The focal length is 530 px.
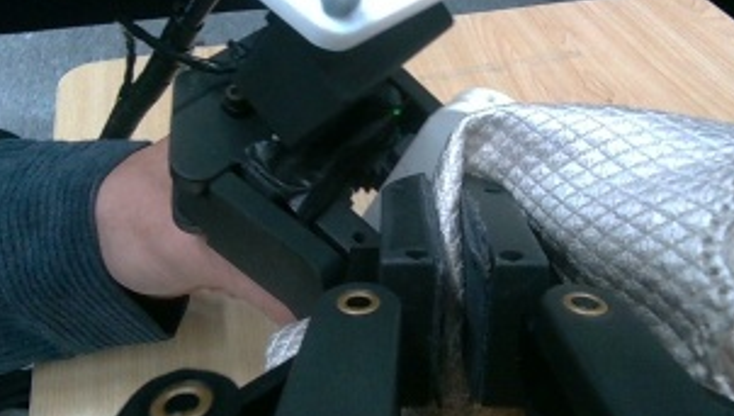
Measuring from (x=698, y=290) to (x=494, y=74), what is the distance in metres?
0.359

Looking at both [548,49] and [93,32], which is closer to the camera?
[548,49]

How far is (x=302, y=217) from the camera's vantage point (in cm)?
12.4

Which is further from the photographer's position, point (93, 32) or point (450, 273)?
point (93, 32)

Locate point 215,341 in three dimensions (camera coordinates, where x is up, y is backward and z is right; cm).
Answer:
(-6.6, -26.5, -7.5)

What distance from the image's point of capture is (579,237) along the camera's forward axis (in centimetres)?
9.4

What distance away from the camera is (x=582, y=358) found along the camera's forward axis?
0.198ft

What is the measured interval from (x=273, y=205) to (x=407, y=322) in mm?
53

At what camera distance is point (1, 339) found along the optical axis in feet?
0.686

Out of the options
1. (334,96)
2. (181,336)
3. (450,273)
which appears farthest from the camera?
(181,336)

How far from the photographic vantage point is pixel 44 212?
0.175 m

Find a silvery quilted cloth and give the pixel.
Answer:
(652,198)

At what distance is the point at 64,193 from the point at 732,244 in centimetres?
18.4

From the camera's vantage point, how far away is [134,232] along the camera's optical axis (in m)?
0.168

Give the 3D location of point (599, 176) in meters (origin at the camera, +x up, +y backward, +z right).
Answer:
(0.006, -0.095, 0.043)

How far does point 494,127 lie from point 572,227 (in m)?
0.024

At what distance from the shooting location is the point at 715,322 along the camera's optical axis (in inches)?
3.26

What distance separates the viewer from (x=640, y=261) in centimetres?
8.8
